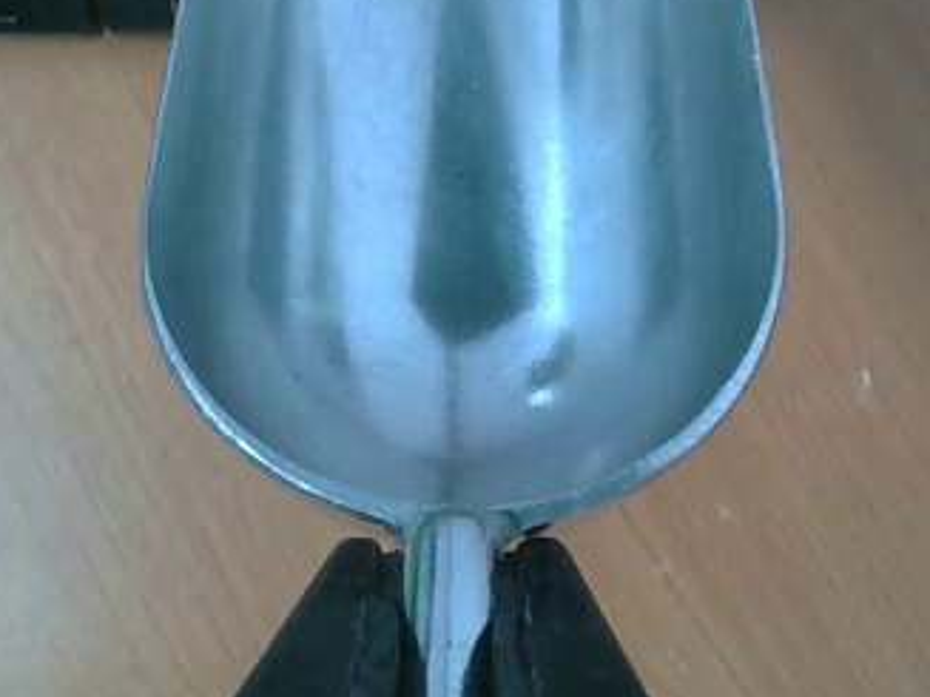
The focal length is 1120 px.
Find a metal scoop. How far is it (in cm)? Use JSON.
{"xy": [467, 92], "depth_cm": 11.6}
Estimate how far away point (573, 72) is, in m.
0.116
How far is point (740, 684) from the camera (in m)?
0.271
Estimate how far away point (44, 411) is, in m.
0.264
